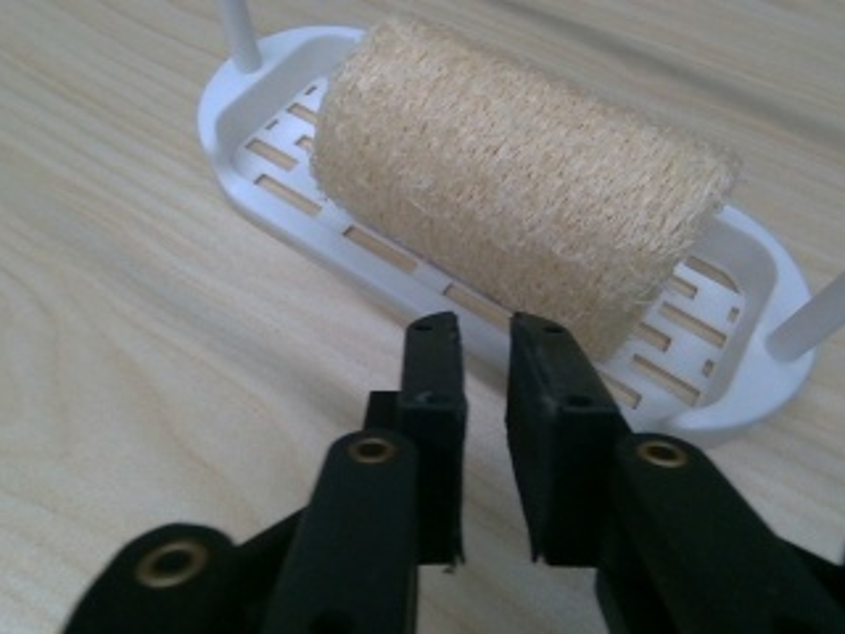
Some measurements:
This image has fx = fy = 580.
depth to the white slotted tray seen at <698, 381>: 13.6 cm.
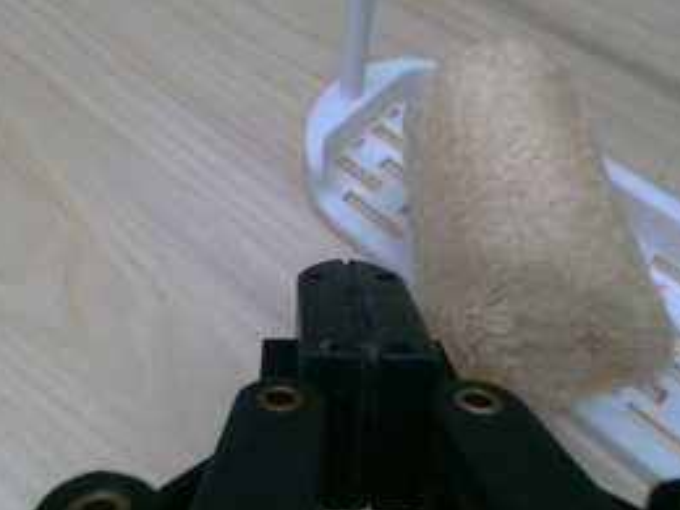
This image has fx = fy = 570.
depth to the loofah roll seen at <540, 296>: 11.7 cm.
